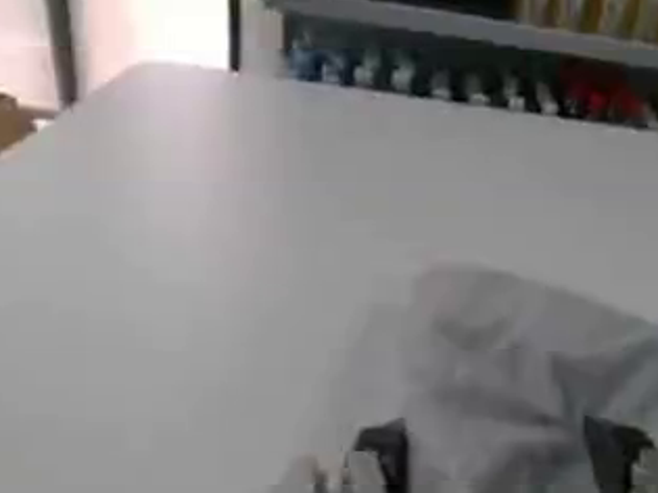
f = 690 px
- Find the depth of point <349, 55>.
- 147.3 cm
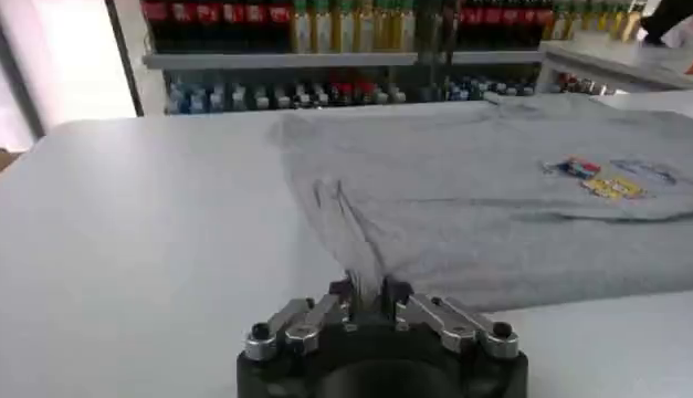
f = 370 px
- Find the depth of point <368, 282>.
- 22.0 cm
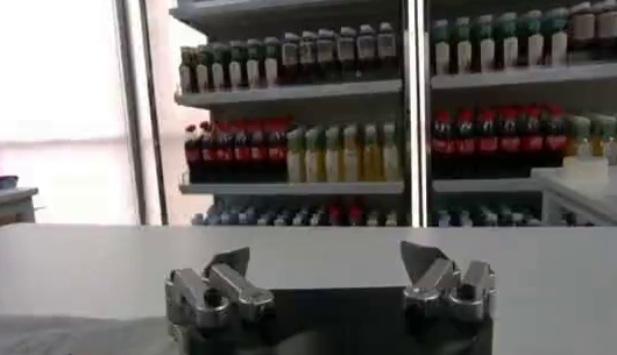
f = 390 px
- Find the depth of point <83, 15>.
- 228.9 cm
